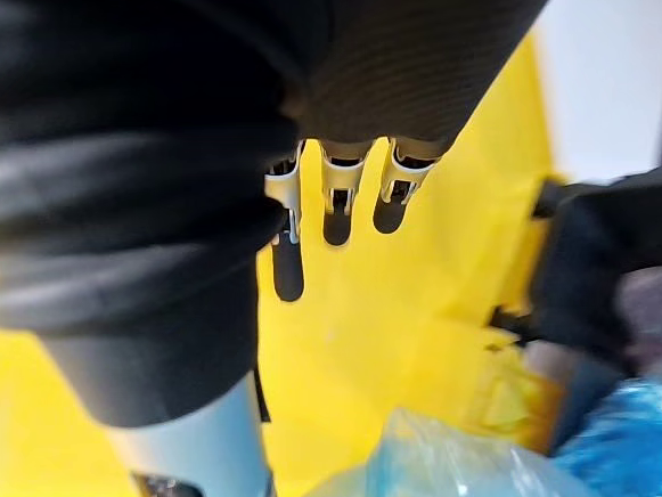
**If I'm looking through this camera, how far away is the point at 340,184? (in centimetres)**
About 13.3 cm from the camera.

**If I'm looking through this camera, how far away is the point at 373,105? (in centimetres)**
About 6.9 cm from the camera.

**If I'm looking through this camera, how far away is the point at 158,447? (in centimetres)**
About 6.0 cm from the camera.

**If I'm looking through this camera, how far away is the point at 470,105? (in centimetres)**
About 7.4 cm from the camera.

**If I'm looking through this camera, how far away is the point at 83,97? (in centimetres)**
About 3.7 cm from the camera.

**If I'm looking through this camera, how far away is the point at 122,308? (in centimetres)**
About 4.7 cm from the camera.

